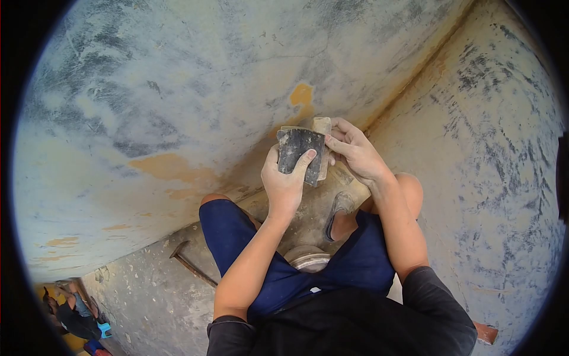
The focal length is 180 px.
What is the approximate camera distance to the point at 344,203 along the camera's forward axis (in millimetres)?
859

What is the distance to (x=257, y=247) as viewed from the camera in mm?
317

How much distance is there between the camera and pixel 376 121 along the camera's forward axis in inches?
24.11

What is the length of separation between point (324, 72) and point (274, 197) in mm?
217

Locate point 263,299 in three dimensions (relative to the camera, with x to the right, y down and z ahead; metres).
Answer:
(-0.070, 0.293, 0.368)

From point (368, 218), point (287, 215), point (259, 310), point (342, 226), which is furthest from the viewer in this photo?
point (342, 226)

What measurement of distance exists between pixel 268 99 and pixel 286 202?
167mm

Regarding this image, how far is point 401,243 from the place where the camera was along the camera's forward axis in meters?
0.309

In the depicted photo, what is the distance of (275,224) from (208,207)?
0.181 meters

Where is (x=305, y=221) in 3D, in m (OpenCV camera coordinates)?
(0.071, 0.216, 0.912)

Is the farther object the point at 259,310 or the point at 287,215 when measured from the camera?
the point at 259,310

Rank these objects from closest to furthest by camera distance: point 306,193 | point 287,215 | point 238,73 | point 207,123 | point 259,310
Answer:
point 238,73 → point 207,123 → point 287,215 → point 259,310 → point 306,193

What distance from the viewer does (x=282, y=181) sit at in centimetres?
31.2

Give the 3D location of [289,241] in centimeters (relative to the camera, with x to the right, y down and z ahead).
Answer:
(-1.1, 32.4, 89.4)

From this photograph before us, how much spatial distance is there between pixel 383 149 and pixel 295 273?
55.6 centimetres

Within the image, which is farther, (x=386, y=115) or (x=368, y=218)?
(x=386, y=115)

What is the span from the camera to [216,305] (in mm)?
294

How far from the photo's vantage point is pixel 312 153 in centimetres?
32.8

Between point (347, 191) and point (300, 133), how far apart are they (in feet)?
2.191

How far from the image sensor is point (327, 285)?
15.83 inches

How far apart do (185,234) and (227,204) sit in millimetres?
703

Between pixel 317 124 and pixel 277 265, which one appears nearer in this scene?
pixel 317 124

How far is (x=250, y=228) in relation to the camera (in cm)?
43.1
